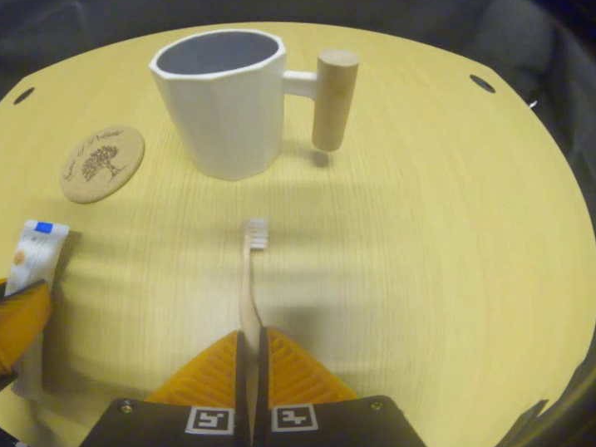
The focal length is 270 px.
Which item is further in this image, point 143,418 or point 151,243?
point 151,243

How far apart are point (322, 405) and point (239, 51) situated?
8.57 inches

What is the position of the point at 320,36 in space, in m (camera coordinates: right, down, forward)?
(0.053, -0.335, 0.327)

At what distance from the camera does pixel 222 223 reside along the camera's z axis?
178 mm

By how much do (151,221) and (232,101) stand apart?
11.3cm

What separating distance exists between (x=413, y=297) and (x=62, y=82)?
0.570 m

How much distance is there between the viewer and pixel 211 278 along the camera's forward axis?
161 millimetres

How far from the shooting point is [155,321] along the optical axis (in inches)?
5.67

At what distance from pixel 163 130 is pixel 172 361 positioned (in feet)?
0.712

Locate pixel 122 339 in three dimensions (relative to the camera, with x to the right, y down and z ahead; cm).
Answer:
(-11.4, 9.0, 13.4)

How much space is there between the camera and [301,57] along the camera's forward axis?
284 millimetres

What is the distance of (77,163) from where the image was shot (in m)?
0.179

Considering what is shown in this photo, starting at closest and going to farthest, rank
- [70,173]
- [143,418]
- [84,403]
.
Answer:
[143,418] → [84,403] → [70,173]

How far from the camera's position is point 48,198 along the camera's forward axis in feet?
0.539

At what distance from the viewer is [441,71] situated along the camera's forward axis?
32.2cm

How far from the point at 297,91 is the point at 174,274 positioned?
0.153m

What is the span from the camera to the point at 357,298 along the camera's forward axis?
168 millimetres

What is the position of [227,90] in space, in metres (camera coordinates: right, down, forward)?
(-0.032, -0.076, 0.115)

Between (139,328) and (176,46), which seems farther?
(139,328)

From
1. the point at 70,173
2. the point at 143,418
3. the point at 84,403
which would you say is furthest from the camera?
the point at 70,173

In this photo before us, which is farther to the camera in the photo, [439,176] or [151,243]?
[439,176]

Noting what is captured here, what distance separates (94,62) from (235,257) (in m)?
0.460

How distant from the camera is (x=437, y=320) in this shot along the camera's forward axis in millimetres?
166
